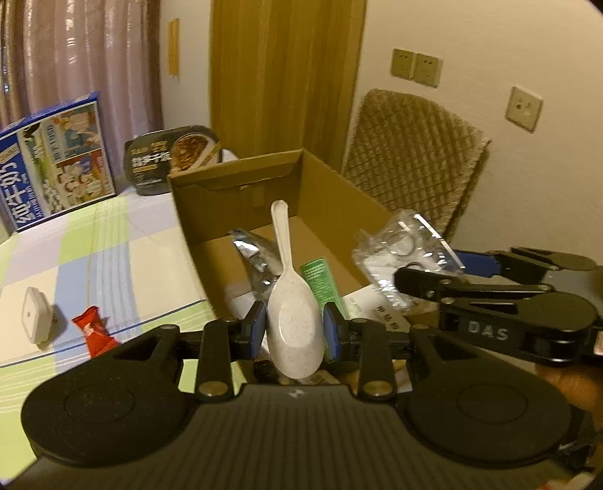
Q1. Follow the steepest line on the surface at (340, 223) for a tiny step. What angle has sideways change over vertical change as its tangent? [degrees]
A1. 3

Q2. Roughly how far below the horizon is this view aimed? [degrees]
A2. 41

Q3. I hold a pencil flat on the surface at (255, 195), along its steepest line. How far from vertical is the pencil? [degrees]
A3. 0

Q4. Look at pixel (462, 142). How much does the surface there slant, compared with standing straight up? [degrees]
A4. 9

